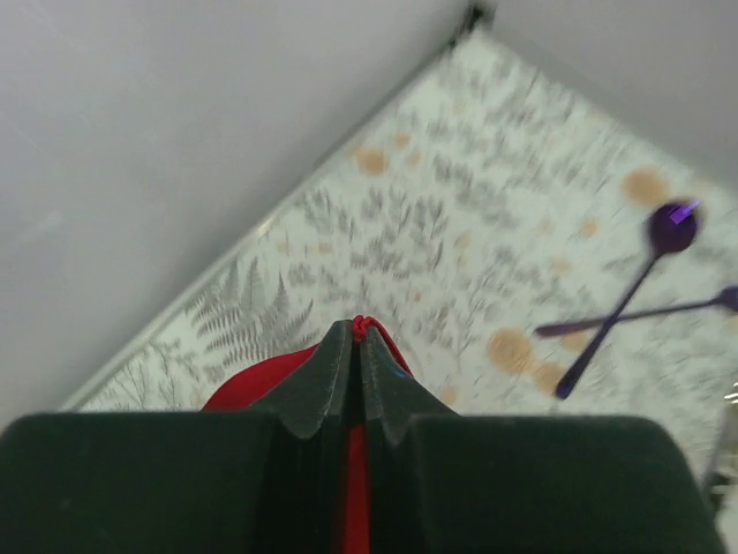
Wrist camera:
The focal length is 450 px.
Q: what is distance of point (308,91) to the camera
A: 42cm
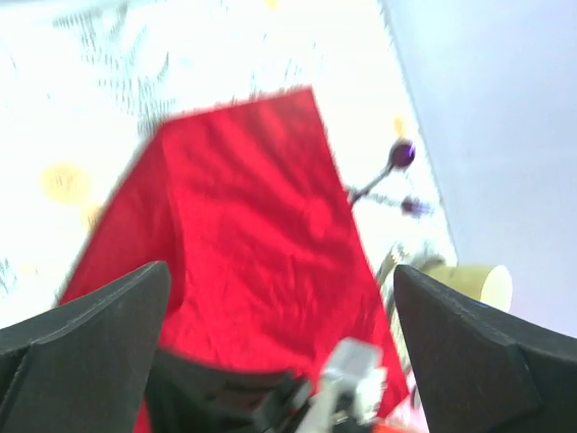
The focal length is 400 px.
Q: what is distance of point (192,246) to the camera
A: 41cm
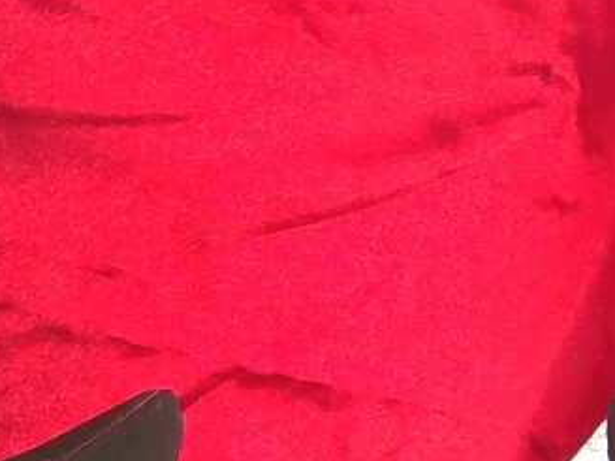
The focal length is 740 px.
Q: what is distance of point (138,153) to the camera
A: 23cm
